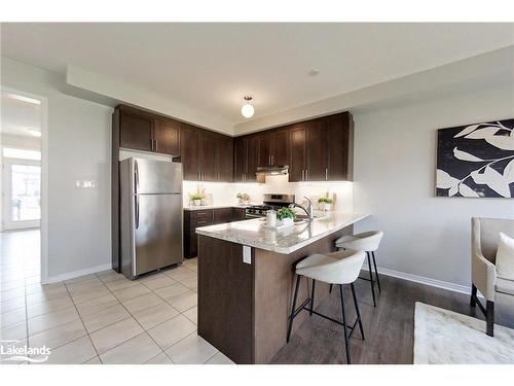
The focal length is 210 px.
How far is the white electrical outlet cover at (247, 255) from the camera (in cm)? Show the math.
Edges: (246, 245), (246, 263)
Actual size ~ 12.8 cm
Size in the image = 263 - 245 = 18 px
Depth = focal length * actual size / size in the image = 210 * 12.8 / 18 = 149.3 cm
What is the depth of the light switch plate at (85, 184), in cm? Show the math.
Edges: (75, 183), (96, 184)
Actual size ~ 31.2 cm
Size in the image = sqrt((96 - 75)**2 + (184 - 183)**2) = 21 px
Depth = focal length * actual size / size in the image = 210 * 31.2 / 21 = 312.0 cm
